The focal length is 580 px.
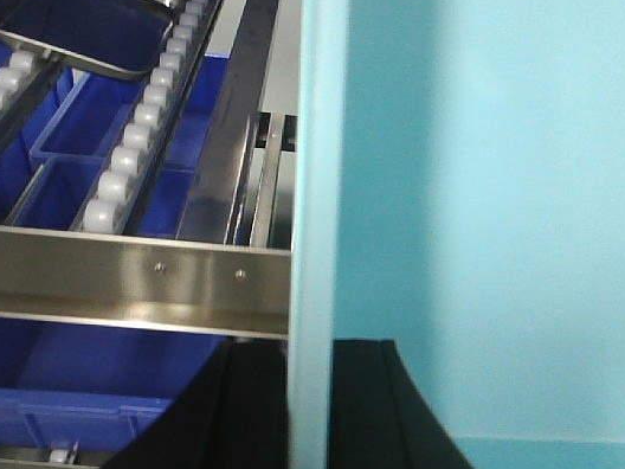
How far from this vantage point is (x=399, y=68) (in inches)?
7.77

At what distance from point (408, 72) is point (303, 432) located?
14.3 centimetres

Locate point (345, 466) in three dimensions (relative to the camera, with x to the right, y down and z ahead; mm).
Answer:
(4, 31, 81)

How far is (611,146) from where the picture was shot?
197mm

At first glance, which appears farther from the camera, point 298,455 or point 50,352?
point 50,352

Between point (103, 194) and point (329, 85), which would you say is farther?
point (103, 194)

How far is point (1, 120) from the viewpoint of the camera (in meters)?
0.543

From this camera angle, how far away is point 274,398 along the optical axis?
0.097 meters

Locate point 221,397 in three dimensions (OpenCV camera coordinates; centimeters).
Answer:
(-1.5, 2.6, 9.5)

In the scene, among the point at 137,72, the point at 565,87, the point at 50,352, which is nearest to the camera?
the point at 565,87

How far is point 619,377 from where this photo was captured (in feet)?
0.690

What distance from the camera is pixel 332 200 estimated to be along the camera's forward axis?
0.325ft

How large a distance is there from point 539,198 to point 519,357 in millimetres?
54

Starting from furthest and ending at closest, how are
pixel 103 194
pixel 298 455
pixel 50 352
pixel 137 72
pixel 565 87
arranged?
pixel 50 352 → pixel 137 72 → pixel 103 194 → pixel 565 87 → pixel 298 455

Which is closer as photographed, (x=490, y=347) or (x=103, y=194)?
(x=490, y=347)

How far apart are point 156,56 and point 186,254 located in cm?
35.1

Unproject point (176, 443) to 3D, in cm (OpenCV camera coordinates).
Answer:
(-1.8, 2.8, 8.1)

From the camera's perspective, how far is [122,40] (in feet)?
2.183

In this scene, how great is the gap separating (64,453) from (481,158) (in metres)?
0.862

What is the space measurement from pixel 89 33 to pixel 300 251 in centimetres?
66.8

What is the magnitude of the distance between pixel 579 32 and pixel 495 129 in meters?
0.041

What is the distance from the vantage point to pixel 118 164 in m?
0.509

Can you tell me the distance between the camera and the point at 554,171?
0.642 feet
